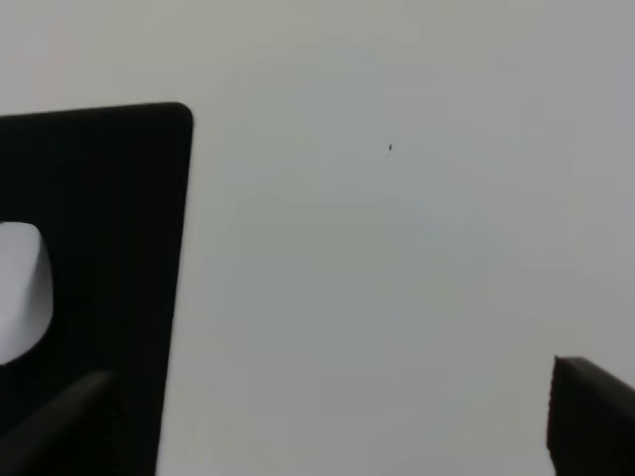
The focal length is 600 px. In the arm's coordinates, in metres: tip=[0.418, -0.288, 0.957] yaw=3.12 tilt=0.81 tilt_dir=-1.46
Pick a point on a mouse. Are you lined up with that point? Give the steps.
Mouse: at (25, 267)
Going straight down, the gripper lands at: (384, 465)
Error right in the image ≈ -0.225 m
Error up in the image ≈ 0.123 m
Image right, in the arm's axes = (cos(yaw), sin(yaw)) = (cos(3.12), sin(3.12)) = (-1.000, 0.022)
Image up, in the arm's axes = (-sin(yaw), cos(yaw)) = (-0.022, -1.000)
Move = error right * image right + error up * image up = -0.225 * (-1.000, 0.022) + 0.123 * (-0.022, -1.000) = (0.222, -0.128) m
New position = tip + move = (0.418, -0.288) + (0.222, -0.128) = (0.640, -0.416) m
Distance to move = sqrt(0.222^2 + (-0.128)^2) = 0.256 m
Lined up (within 0.02 m)? 0.256 >= 0.02, so no
